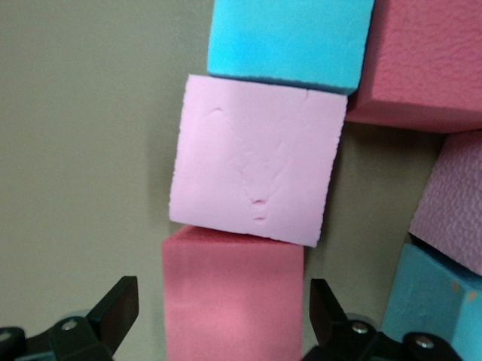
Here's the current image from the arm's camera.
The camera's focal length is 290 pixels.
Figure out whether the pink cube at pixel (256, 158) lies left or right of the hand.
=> right
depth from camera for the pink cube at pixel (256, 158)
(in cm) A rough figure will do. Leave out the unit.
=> 12
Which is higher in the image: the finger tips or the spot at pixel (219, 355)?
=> the finger tips
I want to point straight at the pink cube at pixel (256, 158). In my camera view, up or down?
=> up
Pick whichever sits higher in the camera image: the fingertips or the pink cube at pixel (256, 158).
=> the pink cube at pixel (256, 158)
